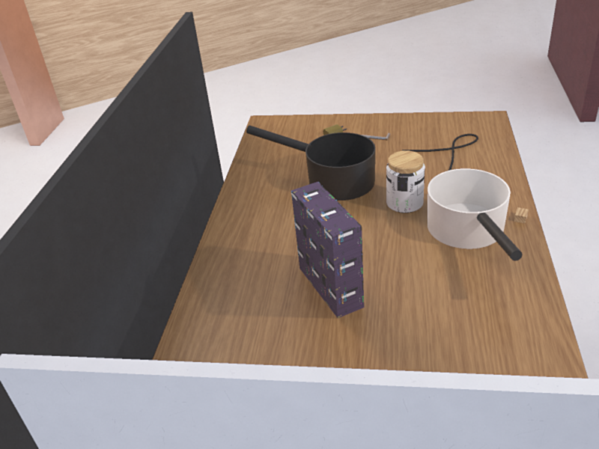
Prompt: Find the distance between the spot at pixel [195, 239] and the block located at [521, 215]. Measure in centimetres.
Response: 90 centimeters

Prompt: For this image, determine the depth of the pot located at [334, 156]. Measure in centimetres.
Response: 161 centimeters

Prompt: Need depth of the block located at [521, 215] from the camera. Measure in centimetres.
Response: 137 centimeters

Prompt: Which sits closer to the camera, the spot at pixel [436, 224] or the spot at pixel [341, 125], in this frame?
Response: The spot at pixel [436, 224]

Prompt: Quick sanity check: the spot at pixel [195, 239] more than 360 centimeters out from the camera? Answer yes or no.
Response: No

